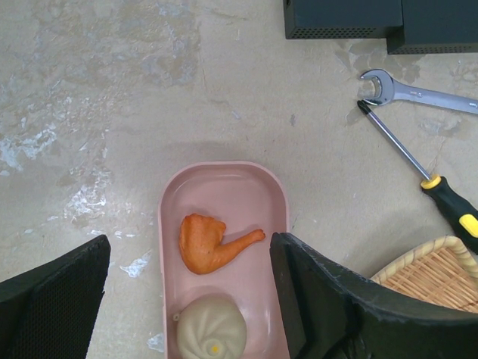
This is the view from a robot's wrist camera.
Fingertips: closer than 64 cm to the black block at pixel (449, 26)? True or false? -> true
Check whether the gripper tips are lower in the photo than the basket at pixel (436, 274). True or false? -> false
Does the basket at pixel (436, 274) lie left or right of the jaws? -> right
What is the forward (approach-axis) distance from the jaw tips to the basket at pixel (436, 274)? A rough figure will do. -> about 5 cm
